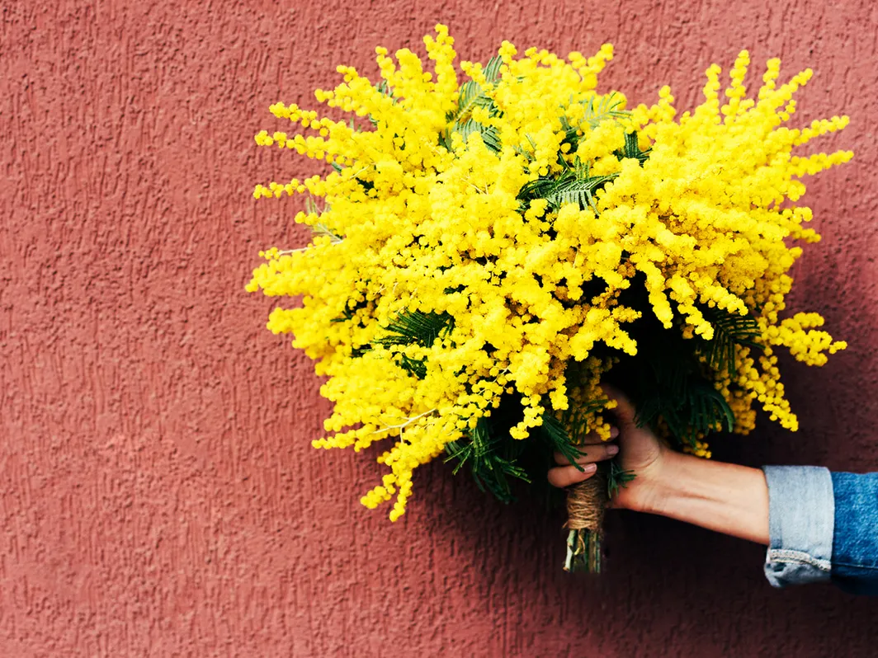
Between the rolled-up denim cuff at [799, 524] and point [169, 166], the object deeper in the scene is point [169, 166].
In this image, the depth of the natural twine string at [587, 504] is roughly 0.958 metres.
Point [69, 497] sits 1.135 metres from the camera.
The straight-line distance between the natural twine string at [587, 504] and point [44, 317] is 0.579 metres.
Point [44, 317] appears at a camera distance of 1.122 metres.
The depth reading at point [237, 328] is 1.108 metres.
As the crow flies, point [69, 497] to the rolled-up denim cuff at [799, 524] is 0.716 metres.
